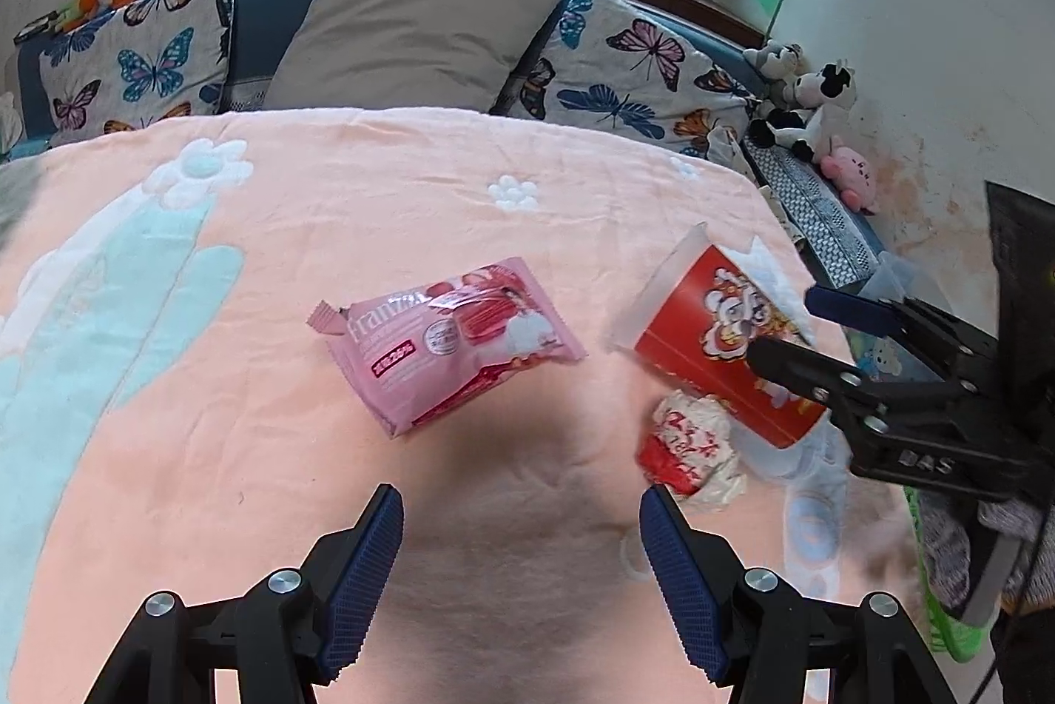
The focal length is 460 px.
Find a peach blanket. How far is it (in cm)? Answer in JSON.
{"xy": [143, 419], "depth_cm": 17.7}
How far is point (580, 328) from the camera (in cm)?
27.4
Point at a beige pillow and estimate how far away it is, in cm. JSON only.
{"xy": [427, 11], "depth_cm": 68.8}
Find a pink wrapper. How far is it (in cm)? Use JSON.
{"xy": [418, 352], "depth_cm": 20.0}
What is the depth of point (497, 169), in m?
0.34
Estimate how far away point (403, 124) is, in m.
0.35
